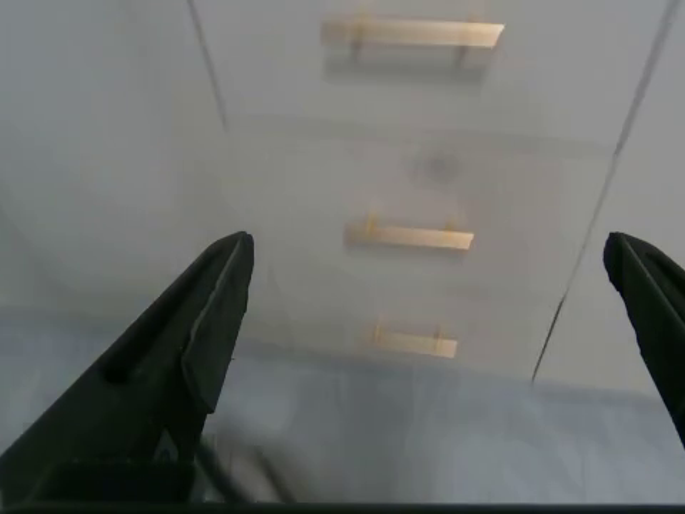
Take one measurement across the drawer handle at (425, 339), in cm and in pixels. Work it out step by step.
Real size ~ 12.9 cm
Edge pixels: (373, 333), (456, 344)
Size in pixels = sqrt((456 - 373)**2 + (344 - 333)**2) = 84 px
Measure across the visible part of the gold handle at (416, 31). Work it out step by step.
Real size ~ 15.4 cm
Edge pixels: (321, 30), (500, 32)
Size in pixels = sqrt((500 - 321)**2 + (32 - 30)**2) = 179 px
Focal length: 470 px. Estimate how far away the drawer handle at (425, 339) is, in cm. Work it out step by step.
Depth = focal length * real size / size in pixels = 470 * 12.9 / 84 = 72.2 cm
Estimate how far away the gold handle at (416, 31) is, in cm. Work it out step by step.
Depth = focal length * real size / size in pixels = 470 * 15.4 / 179 = 40.4 cm
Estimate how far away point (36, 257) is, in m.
0.736
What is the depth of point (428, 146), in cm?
47.6
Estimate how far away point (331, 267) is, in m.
0.629
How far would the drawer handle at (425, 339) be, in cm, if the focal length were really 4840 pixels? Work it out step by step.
Depth = focal length * real size / size in pixels = 4840 * 12.9 / 84 = 743.3 cm
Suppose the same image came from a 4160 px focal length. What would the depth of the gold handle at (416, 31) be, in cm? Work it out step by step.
Depth = focal length * real size / size in pixels = 4160 * 15.4 / 179 = 357.9 cm
